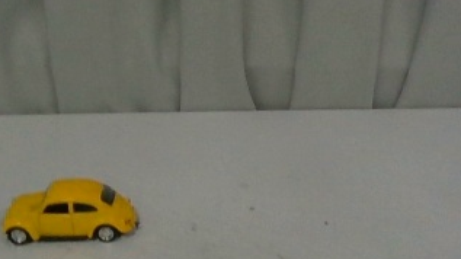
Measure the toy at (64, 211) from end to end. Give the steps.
True span ~ 10.8 cm
Opposite edges: (7, 213), (133, 209)
Span in pixels = sqrt((133 - 7)**2 + (213 - 209)**2) = 126 px
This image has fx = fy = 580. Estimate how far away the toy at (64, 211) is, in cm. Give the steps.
Distance = focal length * true span / span in pixels = 580 * 10.8 / 126 = 49.7 cm
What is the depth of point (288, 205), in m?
0.565
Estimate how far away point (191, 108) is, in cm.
68.2
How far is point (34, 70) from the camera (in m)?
0.670
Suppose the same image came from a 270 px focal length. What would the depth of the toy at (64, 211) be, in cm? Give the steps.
Distance = focal length * true span / span in pixels = 270 * 10.8 / 126 = 23.1 cm
